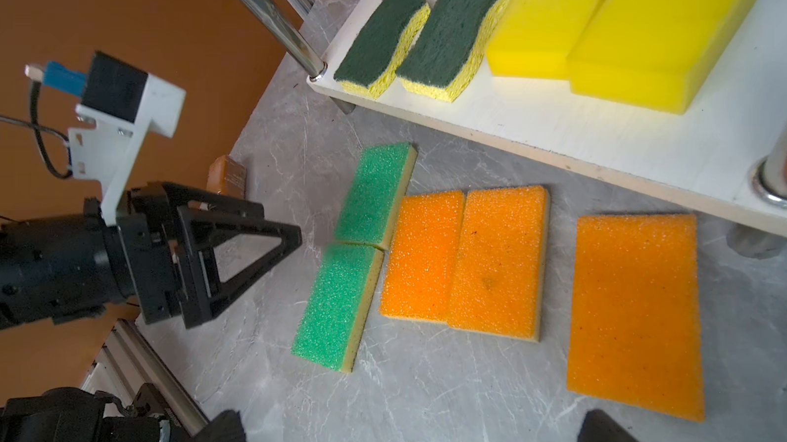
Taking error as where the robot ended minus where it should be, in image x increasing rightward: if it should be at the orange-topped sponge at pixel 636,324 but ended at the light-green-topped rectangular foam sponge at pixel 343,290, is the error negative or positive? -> negative
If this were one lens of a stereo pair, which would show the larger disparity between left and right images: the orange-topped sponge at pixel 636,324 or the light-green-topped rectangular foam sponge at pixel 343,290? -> the orange-topped sponge
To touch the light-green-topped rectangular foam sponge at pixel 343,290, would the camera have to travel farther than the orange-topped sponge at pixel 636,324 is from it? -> yes
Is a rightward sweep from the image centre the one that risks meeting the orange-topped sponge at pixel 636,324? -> yes
